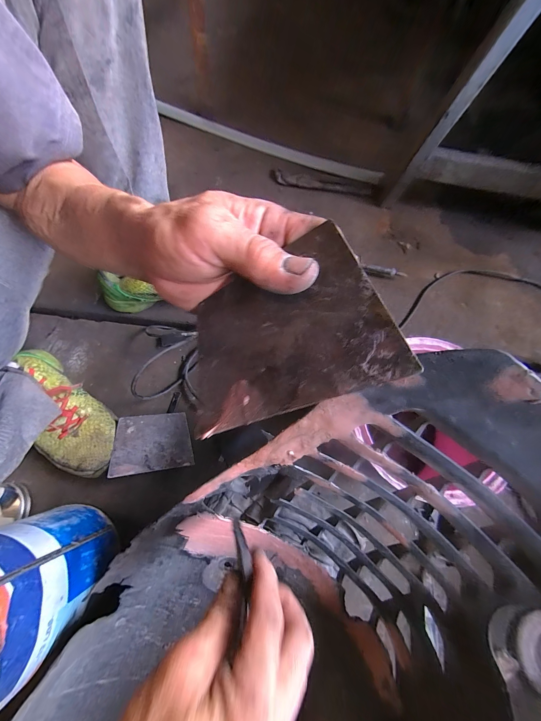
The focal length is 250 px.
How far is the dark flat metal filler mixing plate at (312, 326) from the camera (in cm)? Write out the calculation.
Edge pixels: (196, 433), (392, 317)
True size ≈ 12.2 cm
Size in pixels = √((392 − 196)² + (433 − 317)²) = 228 px
Distance from the camera = focal length × true size ÷ size in pixels = 250 × 12.2 ÷ 228 = 13.4 cm
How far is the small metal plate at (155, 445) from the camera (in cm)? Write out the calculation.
Edge pixels: (110, 459), (194, 458)
True size ≈ 13.7 cm
Size in pixels = √((194 − 110)² + (459 − 458)²) = 84 px
Distance from the camera = focal length × true size ÷ size in pixels = 250 × 13.7 ÷ 84 = 40.8 cm
